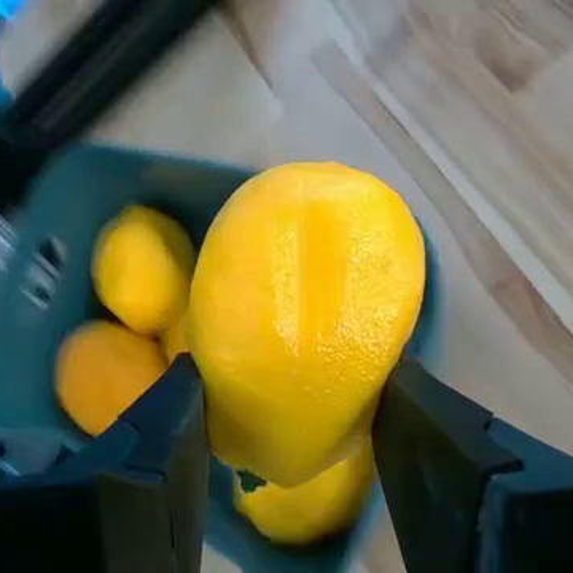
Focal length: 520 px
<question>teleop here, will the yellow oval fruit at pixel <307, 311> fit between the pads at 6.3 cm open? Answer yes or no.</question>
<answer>yes</answer>
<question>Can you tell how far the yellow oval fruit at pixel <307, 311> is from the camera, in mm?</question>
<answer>88</answer>
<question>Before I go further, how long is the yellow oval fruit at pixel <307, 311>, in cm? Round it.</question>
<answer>6</answer>
